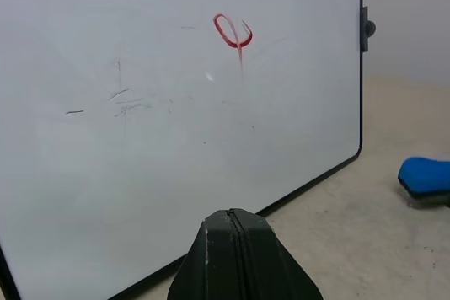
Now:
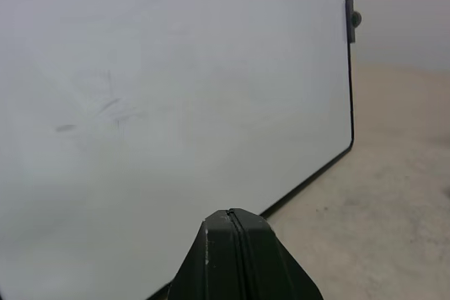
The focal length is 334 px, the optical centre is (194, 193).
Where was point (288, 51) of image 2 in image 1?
[298, 56]
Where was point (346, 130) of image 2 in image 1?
[354, 138]
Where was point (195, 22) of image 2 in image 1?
[206, 22]
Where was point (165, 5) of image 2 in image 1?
[178, 4]
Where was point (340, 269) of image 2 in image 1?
[333, 268]
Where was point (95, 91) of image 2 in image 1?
[106, 80]
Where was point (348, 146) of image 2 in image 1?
[355, 153]
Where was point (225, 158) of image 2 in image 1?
[228, 154]
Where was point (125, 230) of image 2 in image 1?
[126, 212]
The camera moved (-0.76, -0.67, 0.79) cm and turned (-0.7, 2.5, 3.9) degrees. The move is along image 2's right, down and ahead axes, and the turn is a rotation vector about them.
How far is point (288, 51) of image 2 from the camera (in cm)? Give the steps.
In image 1: (298, 56)
Lens distortion: small
Without the rotation = (298, 56) rotated by (0.7, -2.5, -3.9) degrees = (273, 47)
Shift in x = 273 - 288 = -15 px
Pixels from centre = 273 - 194 = 79 px
Depth = (focal length · move right - pixels from centre · move ahead) / shift = (334 · (-0.76) - 79 · 0.79) / (-15) = (-253.84 - 62.41) / (-15) = -316.25 / (-15) = 21.1 cm
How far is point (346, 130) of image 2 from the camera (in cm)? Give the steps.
In image 1: (354, 138)
Lens distortion: small
Without the rotation = (354, 138) rotated by (0.7, -2.5, -3.9) degrees = (333, 125)
Shift in x = 333 - 346 = -13 px
Pixels from centre = 333 - 194 = 139 px
Depth = (focal length · move right - pixels from centre · move ahead) / shift = (334 · (-0.76) - 139 · 0.79) / (-13) = (-253.84 - 109.81) / (-13) = -363.65 / (-13) = 28.0 cm
